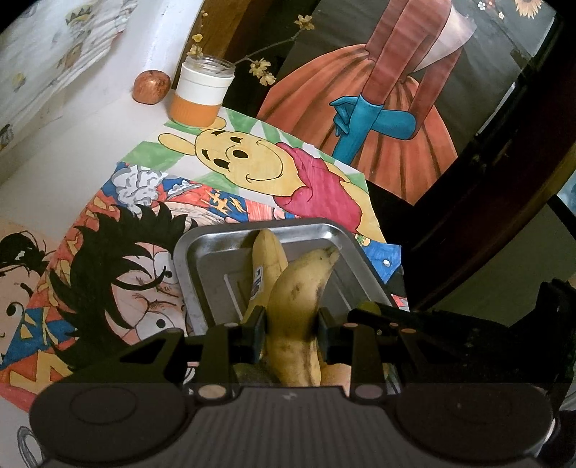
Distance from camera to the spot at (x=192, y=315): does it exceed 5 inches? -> yes
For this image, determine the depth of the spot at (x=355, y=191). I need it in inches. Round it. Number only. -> 18
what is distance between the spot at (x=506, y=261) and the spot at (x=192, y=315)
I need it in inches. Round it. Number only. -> 31
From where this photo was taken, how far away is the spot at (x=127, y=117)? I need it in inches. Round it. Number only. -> 12
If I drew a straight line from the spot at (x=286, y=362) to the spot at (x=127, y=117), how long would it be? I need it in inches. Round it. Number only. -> 16
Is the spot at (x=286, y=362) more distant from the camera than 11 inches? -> no
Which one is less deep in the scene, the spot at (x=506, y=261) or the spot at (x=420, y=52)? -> spot at (x=420, y=52)
